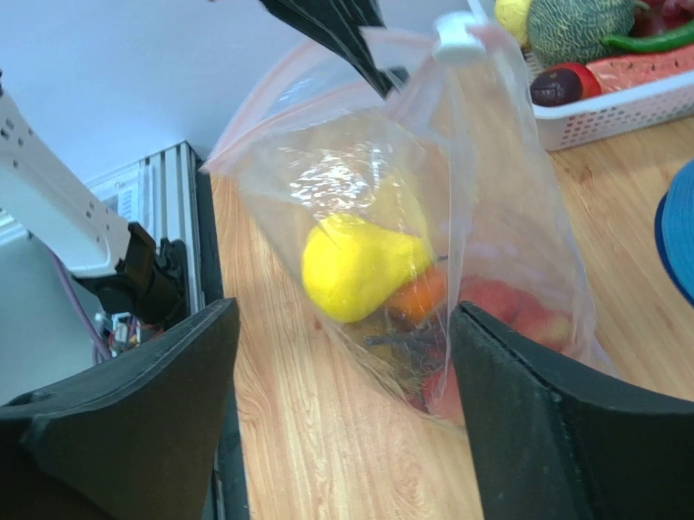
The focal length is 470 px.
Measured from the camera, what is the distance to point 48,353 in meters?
0.647

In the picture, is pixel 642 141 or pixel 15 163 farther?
pixel 642 141

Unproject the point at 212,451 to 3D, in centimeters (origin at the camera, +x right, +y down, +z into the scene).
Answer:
(-3.6, 5.1, 12.3)

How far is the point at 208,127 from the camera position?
30.43 inches

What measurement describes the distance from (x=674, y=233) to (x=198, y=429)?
50.5cm

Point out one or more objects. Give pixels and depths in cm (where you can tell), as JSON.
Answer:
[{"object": "white basket", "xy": [669, 93], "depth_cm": 46.7}, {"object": "food", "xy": [358, 266]}]

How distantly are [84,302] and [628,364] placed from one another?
2.228 ft

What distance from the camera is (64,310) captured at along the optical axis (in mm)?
677

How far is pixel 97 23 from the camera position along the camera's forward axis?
599 mm

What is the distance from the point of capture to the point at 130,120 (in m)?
0.733

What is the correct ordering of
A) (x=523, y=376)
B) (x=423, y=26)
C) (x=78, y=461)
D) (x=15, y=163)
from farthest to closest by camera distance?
(x=423, y=26)
(x=15, y=163)
(x=523, y=376)
(x=78, y=461)

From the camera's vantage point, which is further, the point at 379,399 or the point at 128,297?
the point at 128,297

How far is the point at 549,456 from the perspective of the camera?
0.078 metres

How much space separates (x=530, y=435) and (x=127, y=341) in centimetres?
61.5

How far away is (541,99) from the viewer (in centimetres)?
47.5

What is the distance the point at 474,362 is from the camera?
12.3 cm

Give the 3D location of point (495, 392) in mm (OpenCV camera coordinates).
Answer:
(34, 30, 106)

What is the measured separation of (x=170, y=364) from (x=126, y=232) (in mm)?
457
